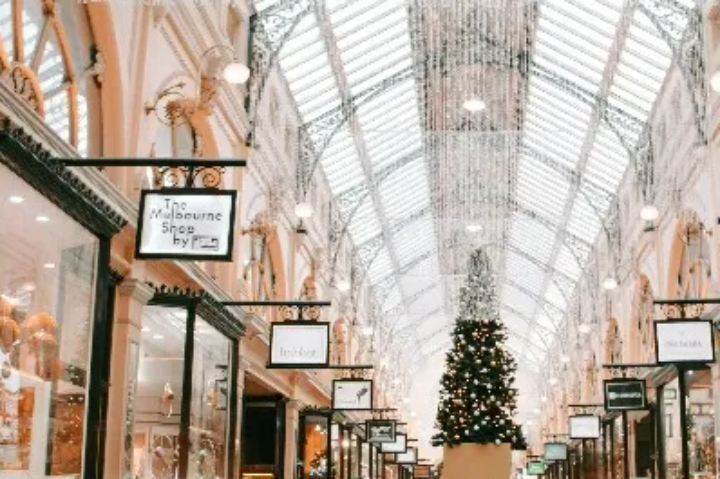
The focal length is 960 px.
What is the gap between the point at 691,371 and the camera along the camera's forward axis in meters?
13.0

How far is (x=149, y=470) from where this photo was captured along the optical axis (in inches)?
404

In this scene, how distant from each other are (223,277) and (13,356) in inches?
275

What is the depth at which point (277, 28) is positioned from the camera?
14.3 m

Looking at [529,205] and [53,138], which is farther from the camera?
[529,205]

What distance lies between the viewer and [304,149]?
1823 cm

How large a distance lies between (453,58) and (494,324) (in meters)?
5.99

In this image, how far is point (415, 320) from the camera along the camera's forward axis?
42216 mm

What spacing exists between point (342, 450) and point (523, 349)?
25.0 metres

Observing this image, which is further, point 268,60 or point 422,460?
point 422,460

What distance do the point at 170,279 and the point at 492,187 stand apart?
681 inches

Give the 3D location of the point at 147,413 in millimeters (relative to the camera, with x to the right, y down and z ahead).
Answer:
(-2197, 1819, 10153)

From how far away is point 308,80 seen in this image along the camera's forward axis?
58.6 ft

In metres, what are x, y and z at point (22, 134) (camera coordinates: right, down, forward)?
(-2.05, -0.63, 6.22)

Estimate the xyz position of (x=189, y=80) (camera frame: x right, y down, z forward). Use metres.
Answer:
(-1.94, -1.82, 11.54)

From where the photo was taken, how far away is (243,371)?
14.3 metres

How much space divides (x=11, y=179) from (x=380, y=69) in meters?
13.3

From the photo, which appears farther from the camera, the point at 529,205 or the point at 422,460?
the point at 422,460

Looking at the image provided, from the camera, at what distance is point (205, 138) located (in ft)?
40.2

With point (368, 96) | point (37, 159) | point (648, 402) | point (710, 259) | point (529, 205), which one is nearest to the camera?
point (37, 159)

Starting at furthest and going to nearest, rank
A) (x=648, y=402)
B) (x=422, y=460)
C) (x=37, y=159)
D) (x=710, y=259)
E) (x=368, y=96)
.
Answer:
(x=422, y=460)
(x=368, y=96)
(x=648, y=402)
(x=710, y=259)
(x=37, y=159)

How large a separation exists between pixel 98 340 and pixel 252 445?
10183mm

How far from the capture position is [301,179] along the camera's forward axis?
1809 cm
